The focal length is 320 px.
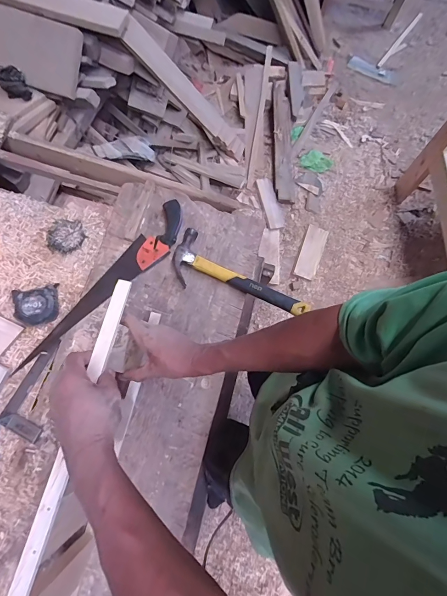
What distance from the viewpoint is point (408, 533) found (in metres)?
0.197

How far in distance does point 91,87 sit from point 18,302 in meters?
0.825

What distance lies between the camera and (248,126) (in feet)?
5.270

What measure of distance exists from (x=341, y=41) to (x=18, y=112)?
6.386 feet

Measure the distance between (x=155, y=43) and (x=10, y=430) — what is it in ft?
4.133

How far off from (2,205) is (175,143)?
0.976m

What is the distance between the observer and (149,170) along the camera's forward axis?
1.503 metres

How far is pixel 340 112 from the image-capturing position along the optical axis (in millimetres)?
1826

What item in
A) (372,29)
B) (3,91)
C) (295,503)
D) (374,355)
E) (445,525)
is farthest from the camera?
(372,29)

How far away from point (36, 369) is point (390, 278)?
153.1cm

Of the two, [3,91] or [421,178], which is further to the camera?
[421,178]

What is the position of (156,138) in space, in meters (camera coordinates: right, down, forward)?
(-0.329, -0.788, 1.576)

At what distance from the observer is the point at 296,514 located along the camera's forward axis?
0.322m

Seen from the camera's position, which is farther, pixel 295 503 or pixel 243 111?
pixel 243 111

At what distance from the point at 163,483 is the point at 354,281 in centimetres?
128.1

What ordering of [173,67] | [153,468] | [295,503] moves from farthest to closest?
[173,67] > [153,468] > [295,503]

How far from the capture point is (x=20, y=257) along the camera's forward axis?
733 mm

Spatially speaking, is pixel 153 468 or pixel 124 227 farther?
pixel 124 227

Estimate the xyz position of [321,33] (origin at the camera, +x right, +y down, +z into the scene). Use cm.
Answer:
(56.9, -154.0, 185.2)

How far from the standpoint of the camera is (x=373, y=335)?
358mm

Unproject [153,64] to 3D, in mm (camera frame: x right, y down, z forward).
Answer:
(-248, -824, 1122)

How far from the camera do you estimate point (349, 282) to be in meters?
1.551

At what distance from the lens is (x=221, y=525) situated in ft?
4.088
